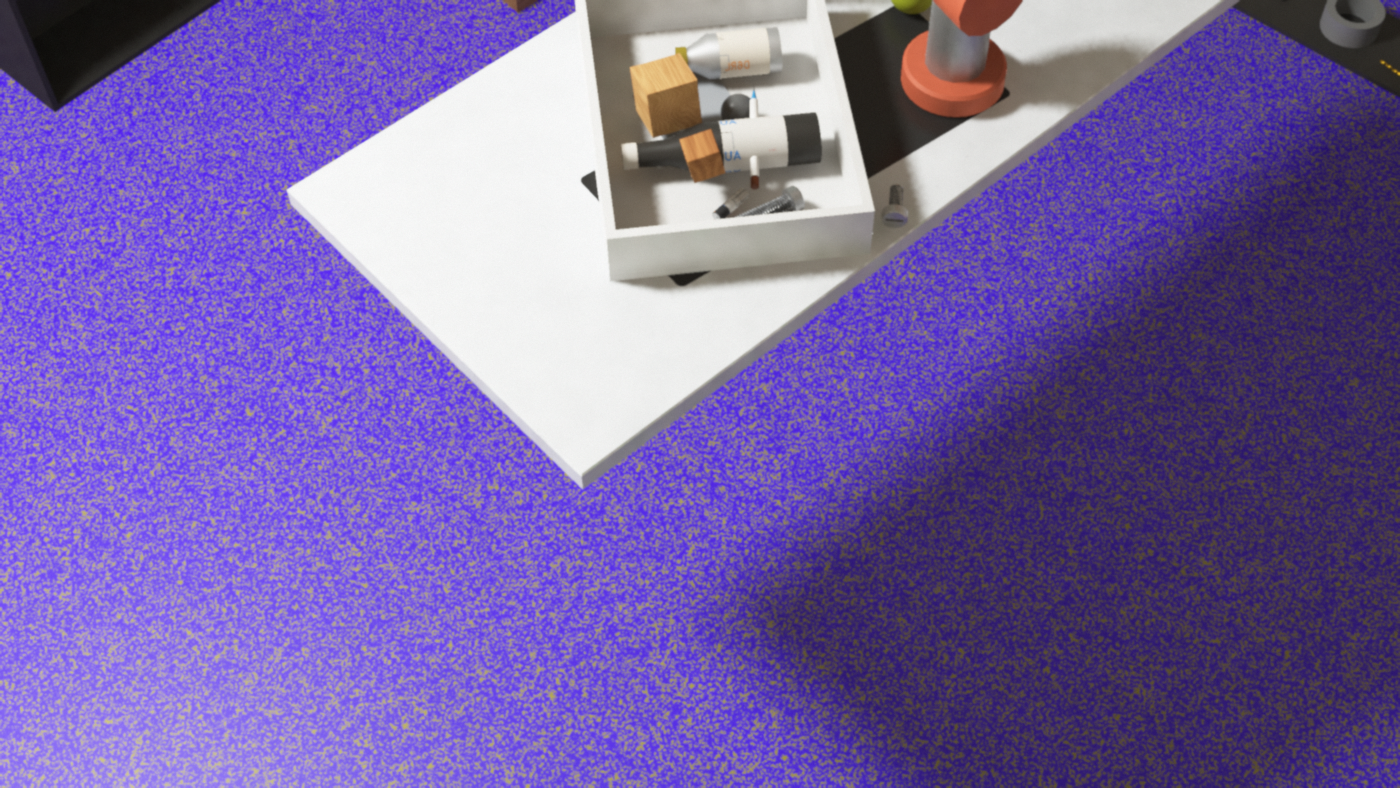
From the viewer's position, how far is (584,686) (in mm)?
2749

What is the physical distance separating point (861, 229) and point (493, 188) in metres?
0.44

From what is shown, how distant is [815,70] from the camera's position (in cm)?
229.0

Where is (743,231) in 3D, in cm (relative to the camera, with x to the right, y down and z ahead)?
(4.8, -18.1, 206.4)

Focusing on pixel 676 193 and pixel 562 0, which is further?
pixel 562 0

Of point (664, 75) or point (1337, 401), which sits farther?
point (1337, 401)

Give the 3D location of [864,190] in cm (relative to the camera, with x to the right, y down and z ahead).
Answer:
(18.5, -22.8, 208.1)

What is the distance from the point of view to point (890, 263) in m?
3.21

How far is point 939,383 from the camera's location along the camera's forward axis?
3058 mm

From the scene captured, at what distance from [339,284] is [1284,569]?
1622mm

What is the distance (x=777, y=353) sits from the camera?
3096 millimetres

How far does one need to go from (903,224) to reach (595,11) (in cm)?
48.2

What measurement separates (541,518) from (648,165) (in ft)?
2.96

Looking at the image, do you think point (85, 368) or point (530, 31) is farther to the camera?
point (530, 31)

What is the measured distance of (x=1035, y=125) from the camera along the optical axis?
2.24m

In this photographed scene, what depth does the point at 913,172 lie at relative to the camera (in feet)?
7.21

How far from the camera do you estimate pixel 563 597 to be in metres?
2.83

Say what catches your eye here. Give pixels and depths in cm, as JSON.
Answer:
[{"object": "bolt", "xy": [895, 209], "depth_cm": 212.3}, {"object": "bottle", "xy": [739, 143], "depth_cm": 214.9}]
